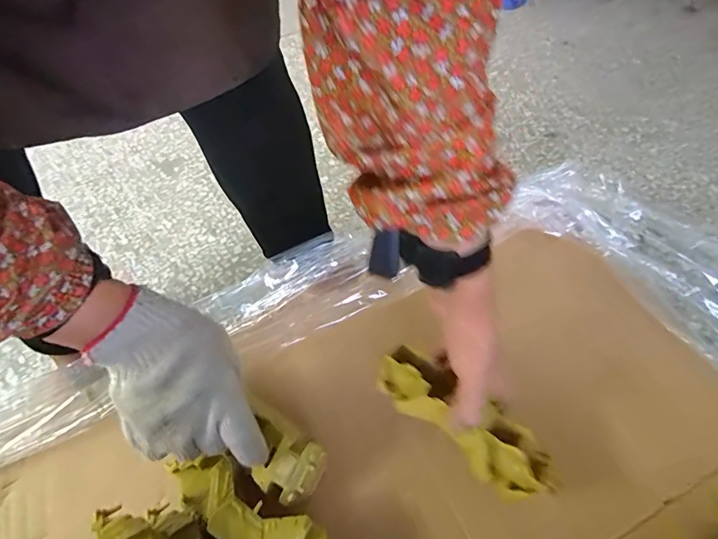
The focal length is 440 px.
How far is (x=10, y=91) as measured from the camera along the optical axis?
1.287 ft

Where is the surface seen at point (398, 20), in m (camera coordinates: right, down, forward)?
(0.022, -0.137, 0.232)

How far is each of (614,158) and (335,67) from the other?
968mm

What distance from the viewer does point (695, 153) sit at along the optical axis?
99.4 cm

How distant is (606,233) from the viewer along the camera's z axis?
1.664 feet

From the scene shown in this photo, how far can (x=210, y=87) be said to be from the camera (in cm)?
45.4

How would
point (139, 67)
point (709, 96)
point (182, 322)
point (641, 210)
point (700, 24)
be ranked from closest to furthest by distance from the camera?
point (182, 322)
point (139, 67)
point (641, 210)
point (709, 96)
point (700, 24)

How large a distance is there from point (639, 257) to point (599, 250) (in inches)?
1.67

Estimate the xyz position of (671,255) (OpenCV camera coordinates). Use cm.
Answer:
(35.4, -1.7, 49.2)

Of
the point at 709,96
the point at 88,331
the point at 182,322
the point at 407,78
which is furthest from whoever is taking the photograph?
the point at 709,96

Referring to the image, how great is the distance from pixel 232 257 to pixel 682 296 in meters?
0.74

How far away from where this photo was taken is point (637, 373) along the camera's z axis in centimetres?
54.5

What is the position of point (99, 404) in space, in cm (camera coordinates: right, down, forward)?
(-29.2, 15.0, 51.8)

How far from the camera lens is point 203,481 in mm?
411

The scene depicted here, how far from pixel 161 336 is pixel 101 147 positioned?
99.8 centimetres

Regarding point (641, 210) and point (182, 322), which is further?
point (641, 210)

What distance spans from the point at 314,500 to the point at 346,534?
41 millimetres

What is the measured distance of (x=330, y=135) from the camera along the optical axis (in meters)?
0.31

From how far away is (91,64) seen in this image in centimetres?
42.1

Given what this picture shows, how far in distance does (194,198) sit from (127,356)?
72.1cm

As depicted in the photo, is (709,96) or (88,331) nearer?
(88,331)

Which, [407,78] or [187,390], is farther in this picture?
[187,390]

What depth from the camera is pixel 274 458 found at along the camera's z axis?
403mm
